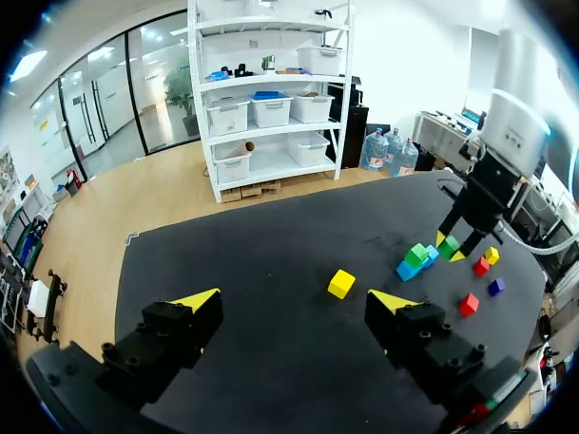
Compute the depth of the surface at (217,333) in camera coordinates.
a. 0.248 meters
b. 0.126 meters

a. 0.248 meters

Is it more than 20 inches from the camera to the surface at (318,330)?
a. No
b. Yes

a. No

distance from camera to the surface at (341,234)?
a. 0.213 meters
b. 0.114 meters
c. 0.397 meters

c. 0.397 meters

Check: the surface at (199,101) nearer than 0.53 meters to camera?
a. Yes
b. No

b. No

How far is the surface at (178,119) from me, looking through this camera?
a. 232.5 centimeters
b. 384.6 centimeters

a. 232.5 centimeters

